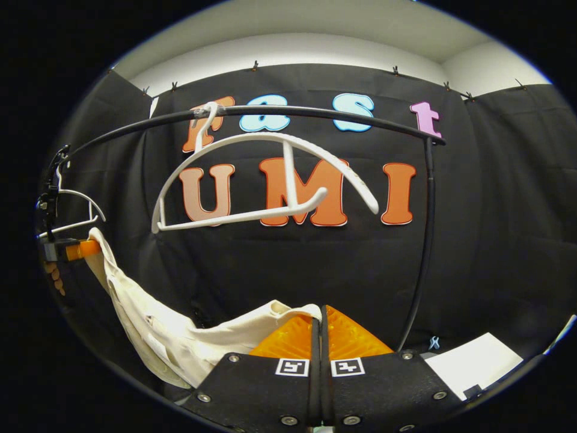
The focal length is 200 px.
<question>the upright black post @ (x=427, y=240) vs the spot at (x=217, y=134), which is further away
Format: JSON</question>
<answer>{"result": "spot at (x=217, y=134)"}</answer>
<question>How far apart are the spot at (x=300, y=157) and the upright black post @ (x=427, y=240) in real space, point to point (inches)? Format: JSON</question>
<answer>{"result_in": 24.8}</answer>
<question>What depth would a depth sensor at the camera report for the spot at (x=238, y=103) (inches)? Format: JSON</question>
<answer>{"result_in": 31.7}</answer>
